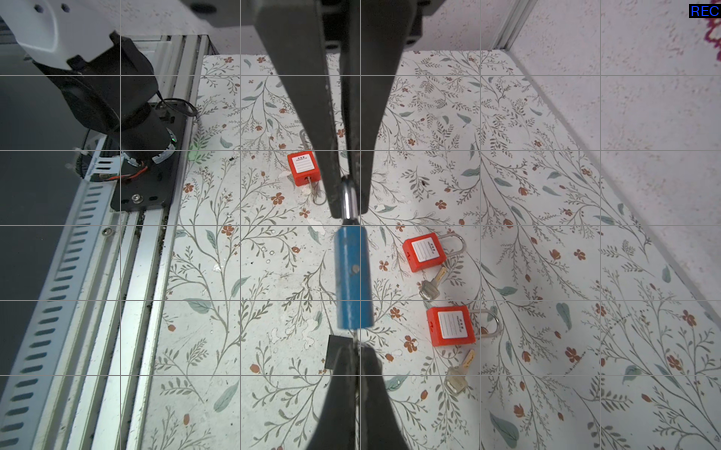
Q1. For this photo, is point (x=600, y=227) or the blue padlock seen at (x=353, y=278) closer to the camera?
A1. the blue padlock seen at (x=353, y=278)

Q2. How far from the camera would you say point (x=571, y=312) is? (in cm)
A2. 33.3 cm

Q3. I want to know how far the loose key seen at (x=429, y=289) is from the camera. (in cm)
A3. 32.8 cm

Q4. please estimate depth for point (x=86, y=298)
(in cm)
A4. 28.5 cm

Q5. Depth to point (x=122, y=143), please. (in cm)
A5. 33.2 cm

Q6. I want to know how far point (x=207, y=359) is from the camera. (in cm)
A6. 27.2 cm

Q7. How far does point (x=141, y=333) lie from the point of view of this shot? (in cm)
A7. 28.0 cm

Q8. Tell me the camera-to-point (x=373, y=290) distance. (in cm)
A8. 32.2 cm

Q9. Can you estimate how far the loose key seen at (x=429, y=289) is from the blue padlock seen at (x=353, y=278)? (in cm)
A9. 26.6 cm

